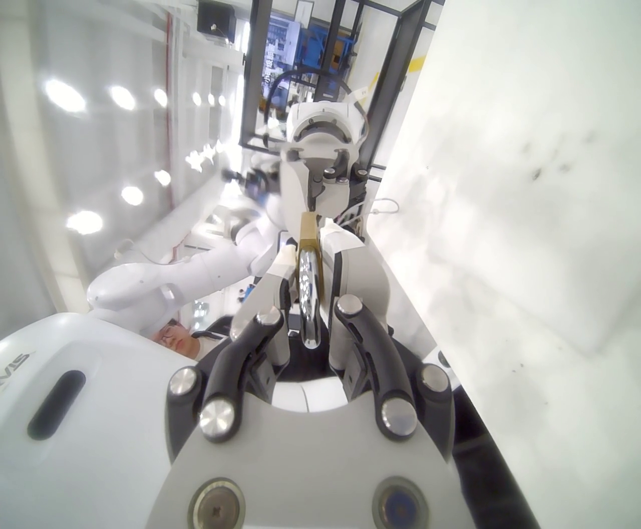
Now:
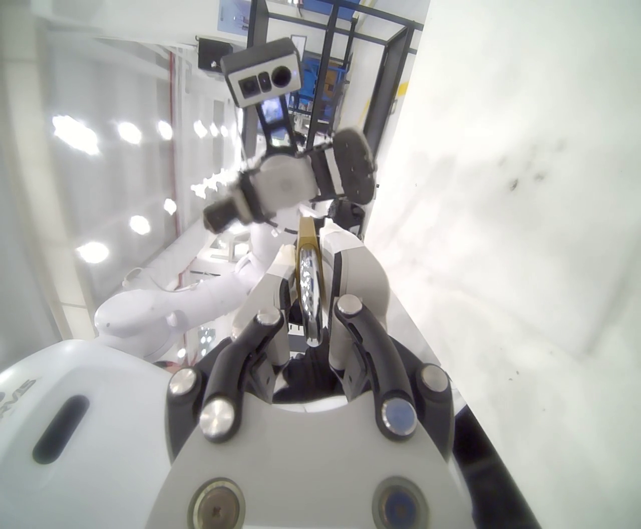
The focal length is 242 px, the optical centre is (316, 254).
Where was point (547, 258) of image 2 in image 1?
[565, 253]
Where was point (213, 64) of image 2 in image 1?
[213, 27]
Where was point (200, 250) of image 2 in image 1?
[194, 224]
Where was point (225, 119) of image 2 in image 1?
[224, 87]
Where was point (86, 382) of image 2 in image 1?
[81, 357]
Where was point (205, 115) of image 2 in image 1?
[203, 82]
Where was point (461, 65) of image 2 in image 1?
[486, 42]
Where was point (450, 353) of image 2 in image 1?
[452, 341]
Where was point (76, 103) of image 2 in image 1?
[68, 64]
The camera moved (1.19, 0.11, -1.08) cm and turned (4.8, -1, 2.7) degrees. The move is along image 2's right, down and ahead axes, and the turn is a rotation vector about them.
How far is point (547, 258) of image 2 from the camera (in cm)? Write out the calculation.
In image 1: (565, 253)
Lens distortion: too large to triangulate
Depth by eye ≈ 18.3 cm
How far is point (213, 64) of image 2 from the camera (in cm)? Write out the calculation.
In image 1: (213, 27)
Lens distortion: too large to triangulate
Depth by eye ≈ 366.4 cm
